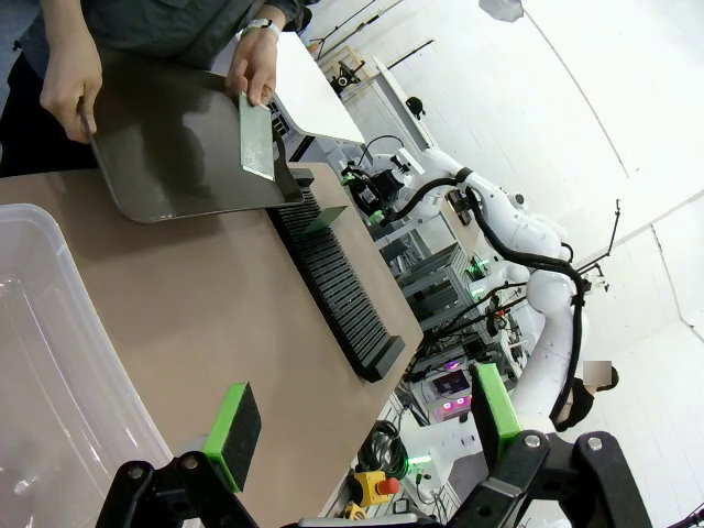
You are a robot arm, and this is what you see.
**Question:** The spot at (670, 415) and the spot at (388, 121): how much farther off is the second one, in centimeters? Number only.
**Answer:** 135.1

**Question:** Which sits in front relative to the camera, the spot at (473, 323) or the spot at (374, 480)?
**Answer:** spot at (374, 480)

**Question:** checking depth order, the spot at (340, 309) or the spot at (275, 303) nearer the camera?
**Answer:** spot at (275, 303)

